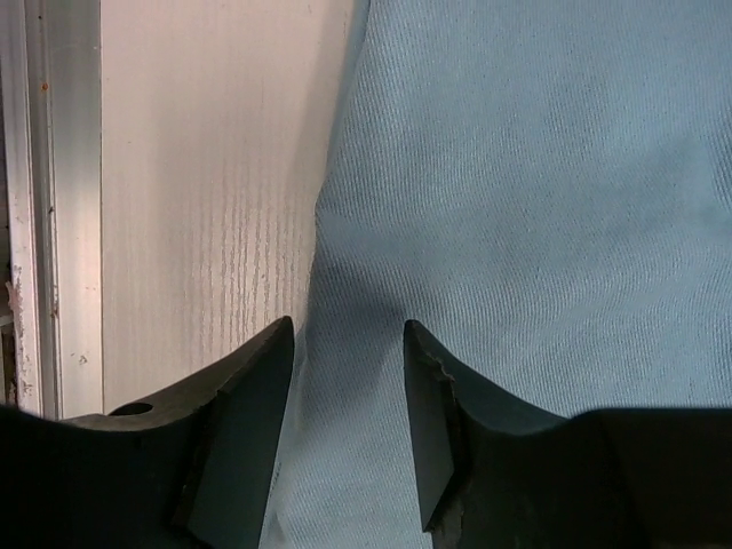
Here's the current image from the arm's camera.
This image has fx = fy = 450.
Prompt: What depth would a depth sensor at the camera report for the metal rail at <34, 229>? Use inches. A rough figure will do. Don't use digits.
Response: seven inches

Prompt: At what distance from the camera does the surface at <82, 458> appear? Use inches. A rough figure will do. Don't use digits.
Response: two inches

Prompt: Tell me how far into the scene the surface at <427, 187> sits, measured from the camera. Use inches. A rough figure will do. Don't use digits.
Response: six inches

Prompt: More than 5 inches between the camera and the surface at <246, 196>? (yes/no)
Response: yes

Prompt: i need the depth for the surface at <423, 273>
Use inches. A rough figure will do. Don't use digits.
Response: six inches

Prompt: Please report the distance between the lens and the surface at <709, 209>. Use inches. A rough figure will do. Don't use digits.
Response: six inches

